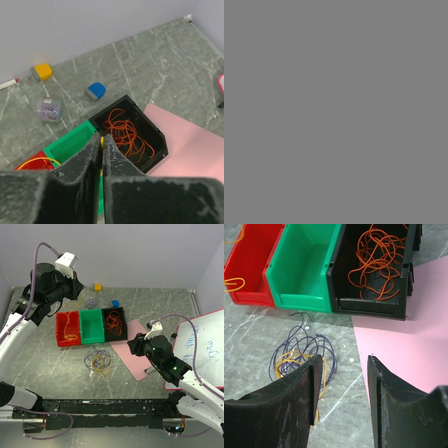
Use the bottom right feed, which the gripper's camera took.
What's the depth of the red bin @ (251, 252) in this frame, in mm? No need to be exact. about 459 millimeters
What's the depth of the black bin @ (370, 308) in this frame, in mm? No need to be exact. about 307 millimeters
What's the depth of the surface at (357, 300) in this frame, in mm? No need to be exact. about 309 millimeters
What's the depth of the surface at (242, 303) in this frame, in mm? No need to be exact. about 439 millimeters
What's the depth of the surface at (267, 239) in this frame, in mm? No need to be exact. about 481 millimeters
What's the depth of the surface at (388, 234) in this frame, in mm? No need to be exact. about 345 millimeters
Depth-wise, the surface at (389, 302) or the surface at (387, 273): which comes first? the surface at (389, 302)
